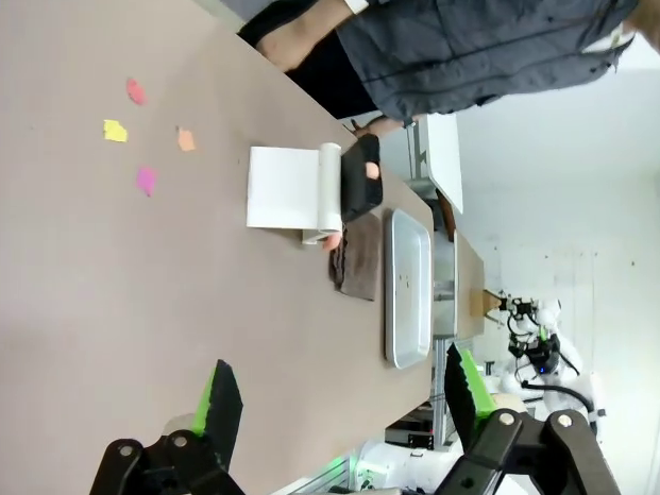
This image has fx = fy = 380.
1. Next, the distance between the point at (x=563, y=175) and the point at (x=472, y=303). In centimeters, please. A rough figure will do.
The distance from the point at (x=563, y=175) to the point at (x=472, y=303) is 182 centimeters.
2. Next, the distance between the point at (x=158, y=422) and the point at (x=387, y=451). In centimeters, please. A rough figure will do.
The distance from the point at (x=158, y=422) to the point at (x=387, y=451) is 83 centimeters.
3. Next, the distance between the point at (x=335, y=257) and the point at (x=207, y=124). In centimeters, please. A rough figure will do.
The distance from the point at (x=335, y=257) to the point at (x=207, y=124) is 31 centimeters.
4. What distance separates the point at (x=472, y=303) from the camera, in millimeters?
Seen from the camera, the point at (x=472, y=303) lies at a depth of 2532 millimeters.
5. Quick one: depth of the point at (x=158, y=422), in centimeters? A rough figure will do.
In this image, the depth of the point at (x=158, y=422) is roughly 31 centimeters.
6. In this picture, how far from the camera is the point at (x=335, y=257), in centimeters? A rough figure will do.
The point at (x=335, y=257) has a depth from the camera of 62 centimeters.
